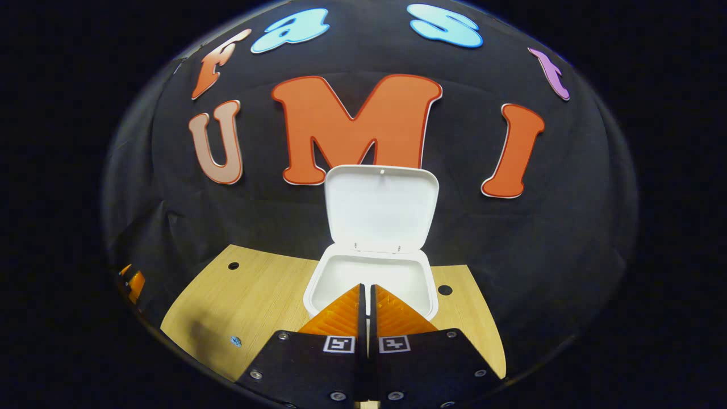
bin position in the image:
column 372, row 272
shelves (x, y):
not in view
